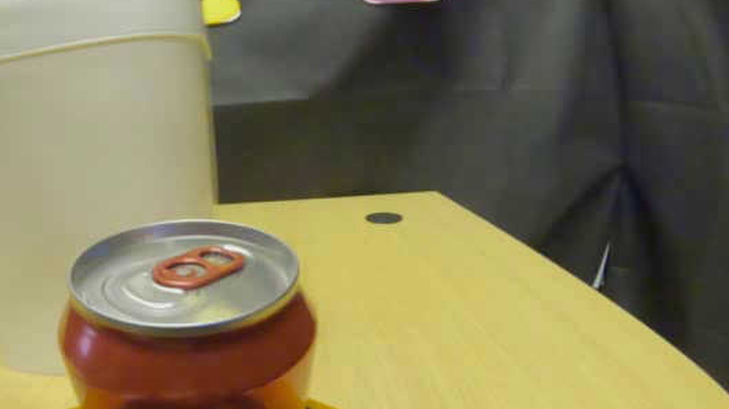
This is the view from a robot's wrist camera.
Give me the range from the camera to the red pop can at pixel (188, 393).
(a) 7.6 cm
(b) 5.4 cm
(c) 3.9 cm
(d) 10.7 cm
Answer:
(a) 7.6 cm
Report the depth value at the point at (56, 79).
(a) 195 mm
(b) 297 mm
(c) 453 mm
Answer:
(a) 195 mm
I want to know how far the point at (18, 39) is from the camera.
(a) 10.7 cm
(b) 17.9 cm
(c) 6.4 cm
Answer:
(b) 17.9 cm
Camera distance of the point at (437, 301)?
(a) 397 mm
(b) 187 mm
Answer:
(a) 397 mm
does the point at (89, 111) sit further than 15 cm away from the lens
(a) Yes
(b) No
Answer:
(a) Yes
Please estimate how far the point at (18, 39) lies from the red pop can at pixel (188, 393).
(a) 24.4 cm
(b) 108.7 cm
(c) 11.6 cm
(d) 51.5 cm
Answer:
(a) 24.4 cm
